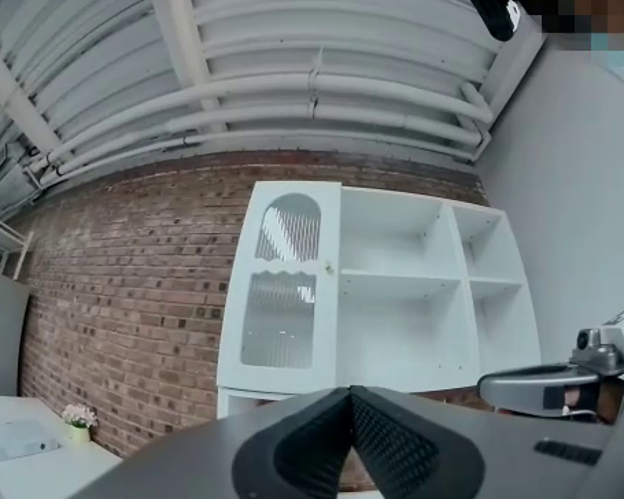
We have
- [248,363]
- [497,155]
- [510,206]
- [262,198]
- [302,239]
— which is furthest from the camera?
[497,155]

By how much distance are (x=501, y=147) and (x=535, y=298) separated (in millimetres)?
966

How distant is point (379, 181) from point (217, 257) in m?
0.943

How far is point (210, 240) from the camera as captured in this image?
99.5 cm

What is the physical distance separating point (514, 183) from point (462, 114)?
499 mm

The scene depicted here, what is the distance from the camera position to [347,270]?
558 millimetres

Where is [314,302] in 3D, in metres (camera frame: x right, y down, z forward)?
(0.005, 0.133, 0.511)

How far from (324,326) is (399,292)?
33.9 cm

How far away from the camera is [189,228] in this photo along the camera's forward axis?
1039 millimetres

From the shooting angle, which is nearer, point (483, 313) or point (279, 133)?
point (483, 313)

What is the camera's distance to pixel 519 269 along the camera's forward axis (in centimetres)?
53.2

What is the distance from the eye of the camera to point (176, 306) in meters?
0.849

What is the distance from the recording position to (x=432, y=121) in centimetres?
95.0

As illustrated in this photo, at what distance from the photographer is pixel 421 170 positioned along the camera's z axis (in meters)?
1.195

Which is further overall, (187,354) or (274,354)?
(187,354)

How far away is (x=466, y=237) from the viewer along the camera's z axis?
0.800 meters

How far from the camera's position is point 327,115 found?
1.023 metres

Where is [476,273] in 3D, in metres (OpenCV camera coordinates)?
(0.749, 0.092, 0.767)

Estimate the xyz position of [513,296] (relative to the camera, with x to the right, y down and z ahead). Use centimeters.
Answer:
(73.5, 15.3, 53.6)

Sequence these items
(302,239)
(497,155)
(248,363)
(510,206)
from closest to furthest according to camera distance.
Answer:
1. (248,363)
2. (302,239)
3. (510,206)
4. (497,155)

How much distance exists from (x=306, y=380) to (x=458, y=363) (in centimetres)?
46.1

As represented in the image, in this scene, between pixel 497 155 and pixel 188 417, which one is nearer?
pixel 188 417

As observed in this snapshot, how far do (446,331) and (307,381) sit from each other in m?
0.486
